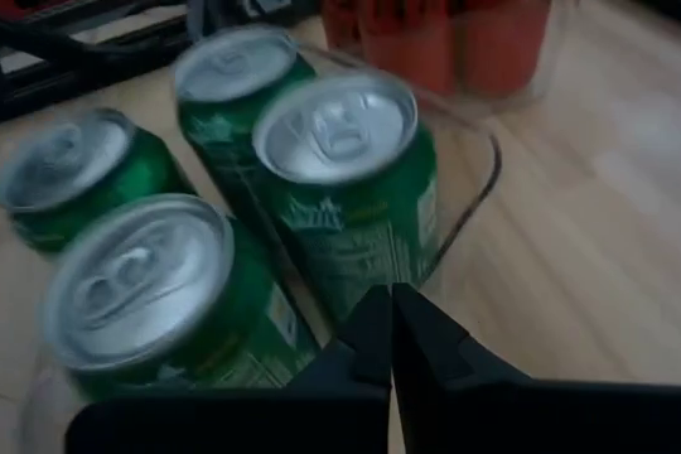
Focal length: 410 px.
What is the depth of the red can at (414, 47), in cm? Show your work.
Physical span ≈ 6.2 cm
Endpoints: (363, 47), (452, 47)
Span in the image = 452 − 363 = 89 px
Distance from the camera = focal length × physical span / span in the image = 410 × 6.2 / 89 = 28.6 cm
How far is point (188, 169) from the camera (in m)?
0.336
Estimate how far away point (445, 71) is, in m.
0.301
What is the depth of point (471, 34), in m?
0.280
